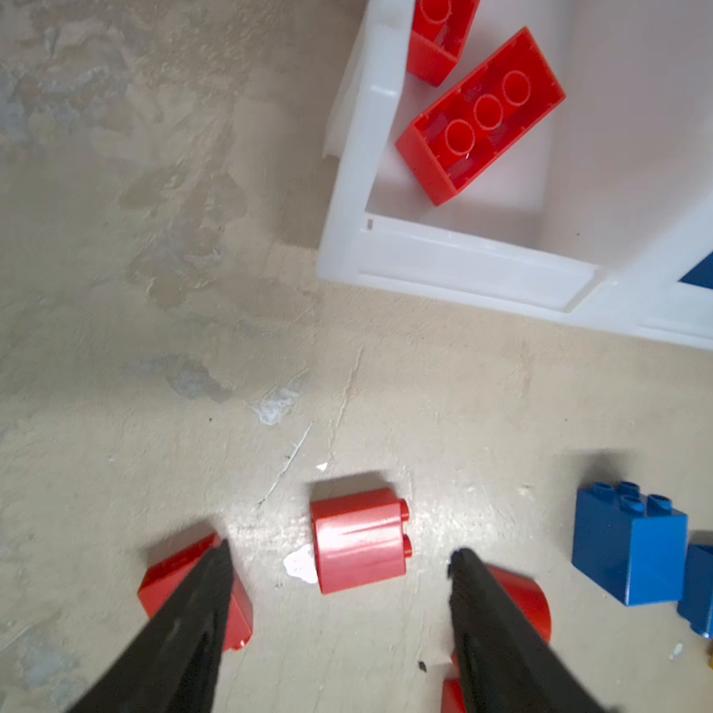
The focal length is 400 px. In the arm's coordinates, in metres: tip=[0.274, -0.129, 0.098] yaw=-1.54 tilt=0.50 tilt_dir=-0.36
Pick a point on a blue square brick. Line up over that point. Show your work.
Blue square brick: at (630, 533)
Spot straight below the gripper: (301, 466)
Offset right in the image ~ 0.144 m
Offset up in the image ~ -0.029 m
Image right, in the arm's axes = (cos(yaw), sin(yaw)) = (cos(-1.54), sin(-1.54)) = (0.031, -1.000)
Image up, in the arm's axes = (-sin(yaw), cos(yaw)) = (1.000, 0.031)
Move = offset right * image right + offset up * image up = 0.144 * (0.031, -1.000) + (-0.029) * (1.000, 0.031) = (-0.025, -0.145) m
Goal = tip + move = (0.274, -0.129) + (-0.025, -0.145) = (0.249, -0.274) m
Distance to move = sqrt((-0.025)**2 + (-0.145)**2) = 0.147 m
Lined up already (within 0.02 m)? 0.147 >= 0.02, so no
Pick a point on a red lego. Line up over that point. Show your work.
Red lego: at (487, 112)
Spot straight below the gripper: (301, 466)
Offset right in the image ~ 0.074 m
Offset up in the image ~ 0.140 m
Image right, in the arm's axes = (cos(yaw), sin(yaw)) = (cos(-1.54), sin(-1.54)) = (0.031, -1.000)
Image up, in the arm's axes = (-sin(yaw), cos(yaw)) = (1.000, 0.031)
Move = offset right * image right + offset up * image up = 0.074 * (0.031, -1.000) + 0.140 * (1.000, 0.031) = (0.142, -0.070) m
Goal = tip + move = (0.274, -0.129) + (0.142, -0.070) = (0.416, -0.199) m
Distance to move = sqrt(0.142**2 + (-0.070)**2) = 0.158 m
Lined up already (within 0.02 m)? 0.158 >= 0.02, so no
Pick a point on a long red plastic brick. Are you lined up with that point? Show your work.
Long red plastic brick: at (431, 65)
Spot straight below the gripper: (301, 466)
Offset right in the image ~ 0.052 m
Offset up in the image ~ 0.157 m
Image right, in the arm's axes = (cos(yaw), sin(yaw)) = (cos(-1.54), sin(-1.54)) = (0.031, -1.000)
Image up, in the arm's axes = (-sin(yaw), cos(yaw)) = (1.000, 0.031)
Move = offset right * image right + offset up * image up = 0.052 * (0.031, -1.000) + 0.157 * (1.000, 0.031) = (0.159, -0.047) m
Goal = tip + move = (0.274, -0.129) + (0.159, -0.047) = (0.433, -0.176) m
Distance to move = sqrt(0.159**2 + (-0.047)**2) = 0.166 m
Lined up (within 0.02 m)? 0.166 >= 0.02, so no
